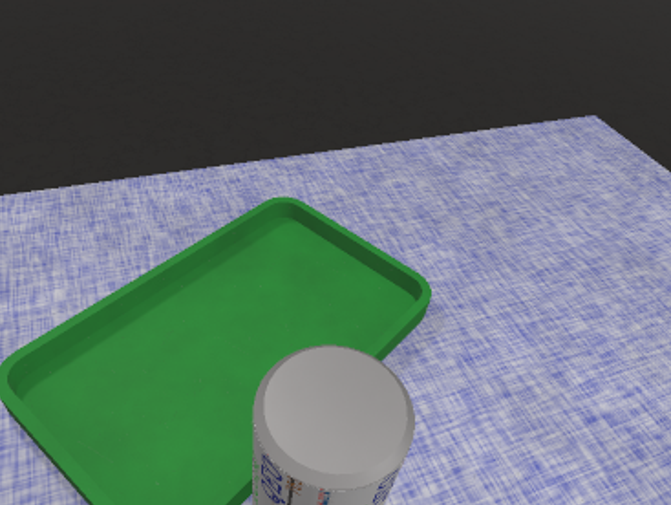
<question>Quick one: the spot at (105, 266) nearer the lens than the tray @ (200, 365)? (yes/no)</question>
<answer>no</answer>
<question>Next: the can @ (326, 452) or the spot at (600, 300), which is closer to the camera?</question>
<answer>the can @ (326, 452)</answer>
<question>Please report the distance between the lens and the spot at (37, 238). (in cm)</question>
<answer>43.3 cm</answer>
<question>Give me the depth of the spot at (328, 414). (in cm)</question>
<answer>21.2 cm</answer>
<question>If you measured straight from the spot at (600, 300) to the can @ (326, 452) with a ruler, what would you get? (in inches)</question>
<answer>13.4 in</answer>
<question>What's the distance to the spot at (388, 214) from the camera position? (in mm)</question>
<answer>507 mm</answer>
